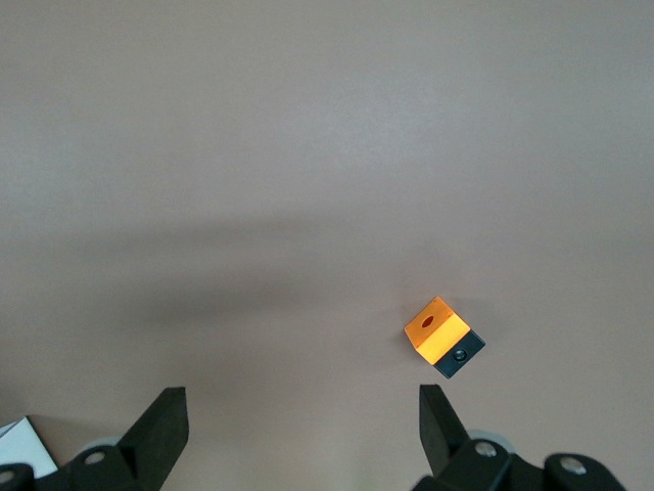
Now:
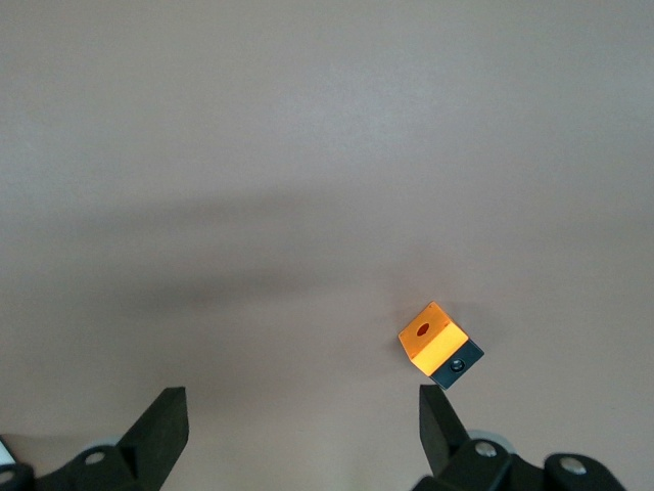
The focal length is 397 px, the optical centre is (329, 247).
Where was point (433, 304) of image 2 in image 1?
[438, 298]
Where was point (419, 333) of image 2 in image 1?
[424, 325]
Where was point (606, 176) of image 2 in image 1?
[600, 180]
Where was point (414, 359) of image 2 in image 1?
[419, 348]
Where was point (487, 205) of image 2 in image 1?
[489, 205]
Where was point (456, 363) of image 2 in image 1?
[458, 353]
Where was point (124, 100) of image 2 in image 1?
[155, 105]
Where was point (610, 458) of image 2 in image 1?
[610, 455]
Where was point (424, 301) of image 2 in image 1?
[429, 296]
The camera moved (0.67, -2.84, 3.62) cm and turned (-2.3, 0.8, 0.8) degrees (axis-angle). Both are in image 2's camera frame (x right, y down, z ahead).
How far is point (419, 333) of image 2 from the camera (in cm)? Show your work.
In image 1: (424, 325)
Lens distortion: small
Corrected for the turn = (424, 325) rotated by (2.3, -0.8, -0.8) degrees = (418, 307)
Disparity in y = 307 - 333 = -26 px
Pixels from centre = 307 - 247 = 60 px
Depth = (focal length × move down - pixels from centre × move ahead) / disparity = (397 × (-2.84) - 60 × 3.62) / (-26) = (-1127.48 - 217.2) / (-26) = -1344.68 / (-26) = 51.7 cm
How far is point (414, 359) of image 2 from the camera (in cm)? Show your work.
In image 1: (419, 348)
Lens distortion: small
Corrected for the turn = (419, 348) rotated by (2.3, -0.8, -0.8) degrees = (414, 330)
Disparity in y = 330 - 359 = -29 px
Pixels from centre = 330 - 247 = 83 px
Depth = (focal length × move down - pixels from centre × move ahead) / disparity = (397 × (-2.84) - 83 × 3.62) / (-29) = (-1127.48 - 300.46) / (-29) = -1427.94 / (-29) = 49.2 cm
